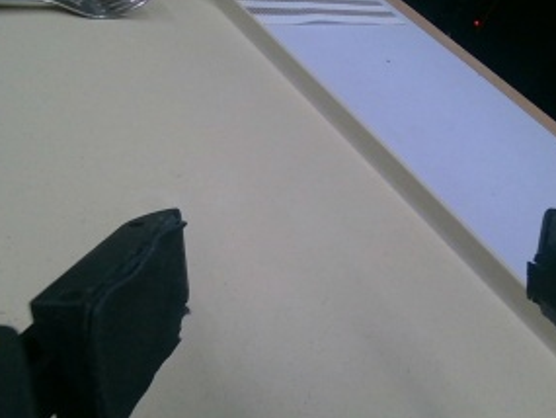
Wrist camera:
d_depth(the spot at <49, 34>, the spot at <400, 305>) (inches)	2.1
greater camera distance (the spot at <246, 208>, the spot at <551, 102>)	spot at <551, 102>
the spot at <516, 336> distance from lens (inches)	7.6
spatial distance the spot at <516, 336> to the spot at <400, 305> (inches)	2.4
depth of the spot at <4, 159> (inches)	7.0
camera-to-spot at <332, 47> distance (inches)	13.7
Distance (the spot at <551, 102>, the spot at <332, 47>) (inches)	60.9
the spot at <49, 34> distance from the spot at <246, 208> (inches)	5.8
